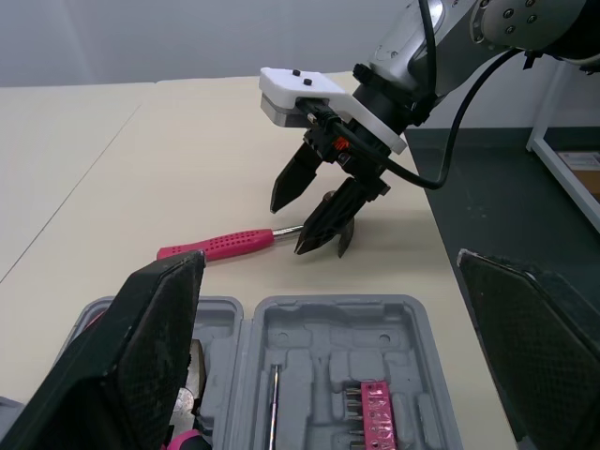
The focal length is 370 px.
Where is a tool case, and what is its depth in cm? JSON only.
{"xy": [332, 342], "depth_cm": 25.6}
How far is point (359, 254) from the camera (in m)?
0.323
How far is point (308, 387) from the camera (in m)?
0.221
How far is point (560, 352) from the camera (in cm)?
6.3
